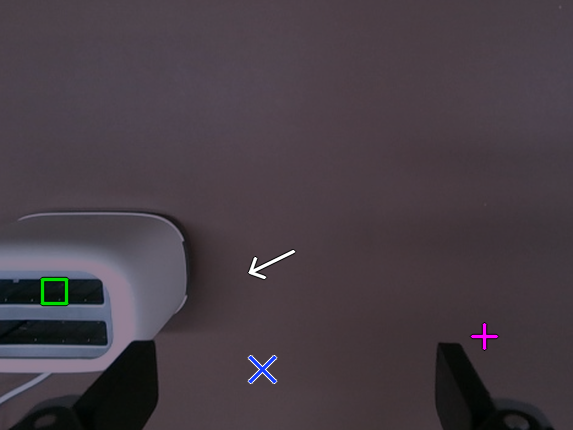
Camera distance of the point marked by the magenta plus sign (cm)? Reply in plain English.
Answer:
Estimated at 59.8 cm.
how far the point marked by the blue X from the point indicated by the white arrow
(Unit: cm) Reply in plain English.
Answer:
13.3 cm
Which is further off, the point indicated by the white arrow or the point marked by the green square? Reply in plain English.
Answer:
The point indicated by the white arrow, by depth.
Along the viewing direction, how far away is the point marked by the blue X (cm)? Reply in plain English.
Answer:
The depth is 63.7 cm.
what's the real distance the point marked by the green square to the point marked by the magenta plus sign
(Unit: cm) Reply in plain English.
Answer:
Looks like 50.7 cm.
